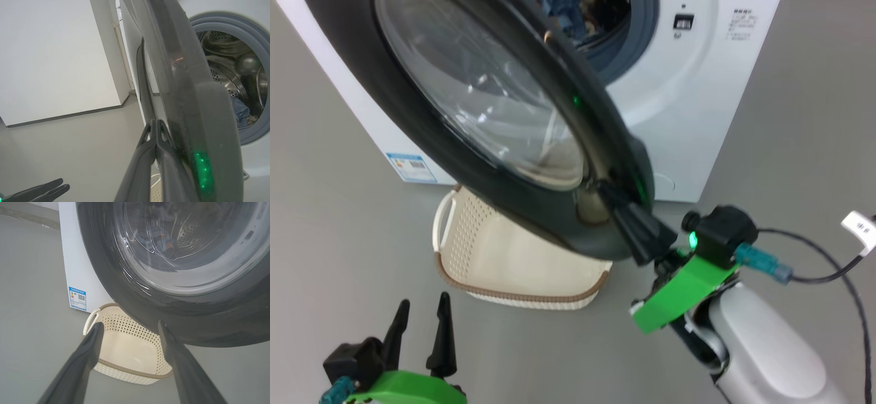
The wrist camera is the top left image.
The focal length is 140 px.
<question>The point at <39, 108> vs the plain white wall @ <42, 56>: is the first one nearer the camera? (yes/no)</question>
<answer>No</answer>
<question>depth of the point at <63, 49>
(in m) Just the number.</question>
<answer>1.46</answer>
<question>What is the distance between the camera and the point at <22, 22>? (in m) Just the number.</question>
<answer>1.41</answer>
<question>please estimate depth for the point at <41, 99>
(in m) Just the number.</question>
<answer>1.70</answer>
